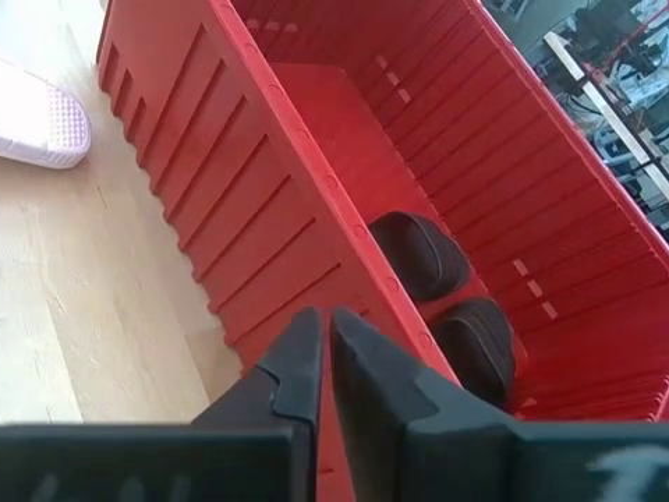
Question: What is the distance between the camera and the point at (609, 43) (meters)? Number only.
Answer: 3.124

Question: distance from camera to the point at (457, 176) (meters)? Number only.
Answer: 0.653

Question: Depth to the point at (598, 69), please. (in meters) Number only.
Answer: 3.070

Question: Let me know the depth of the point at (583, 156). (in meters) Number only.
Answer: 0.547

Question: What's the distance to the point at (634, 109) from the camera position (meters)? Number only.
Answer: 3.068

